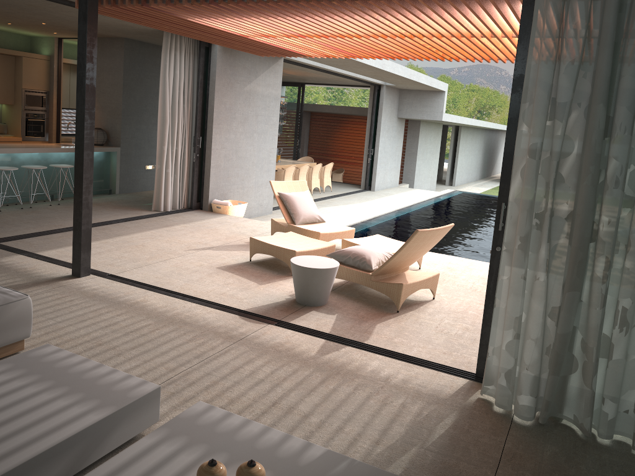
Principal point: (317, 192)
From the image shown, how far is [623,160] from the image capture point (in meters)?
3.03

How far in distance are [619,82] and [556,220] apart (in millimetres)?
868

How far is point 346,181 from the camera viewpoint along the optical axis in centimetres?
2473

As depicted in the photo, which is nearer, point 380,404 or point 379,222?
point 380,404

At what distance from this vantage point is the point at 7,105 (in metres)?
11.0

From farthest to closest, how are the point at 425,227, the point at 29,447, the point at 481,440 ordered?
the point at 425,227, the point at 481,440, the point at 29,447

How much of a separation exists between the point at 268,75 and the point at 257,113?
84cm

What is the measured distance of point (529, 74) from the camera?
333cm

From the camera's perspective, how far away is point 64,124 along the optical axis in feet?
41.2

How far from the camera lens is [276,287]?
18.6 ft

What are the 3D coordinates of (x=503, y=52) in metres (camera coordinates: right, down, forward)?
(2.34, -1.76, 6.92)

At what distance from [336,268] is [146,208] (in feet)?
17.0

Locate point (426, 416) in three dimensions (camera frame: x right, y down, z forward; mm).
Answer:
(662, 1361, 3317)

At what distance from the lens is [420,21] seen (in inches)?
220

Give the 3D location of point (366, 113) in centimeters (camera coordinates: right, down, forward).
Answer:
(164, -266, 1846)

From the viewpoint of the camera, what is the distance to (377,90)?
54.6ft

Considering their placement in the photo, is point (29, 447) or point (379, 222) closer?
point (29, 447)

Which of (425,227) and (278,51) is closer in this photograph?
(278,51)

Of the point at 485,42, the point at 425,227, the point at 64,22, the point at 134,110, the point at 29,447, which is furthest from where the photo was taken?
the point at 425,227

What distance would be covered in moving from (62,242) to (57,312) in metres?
2.51

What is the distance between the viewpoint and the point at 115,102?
10442 mm

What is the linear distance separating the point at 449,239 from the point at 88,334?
25.2 feet

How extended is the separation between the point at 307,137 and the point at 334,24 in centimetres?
1678
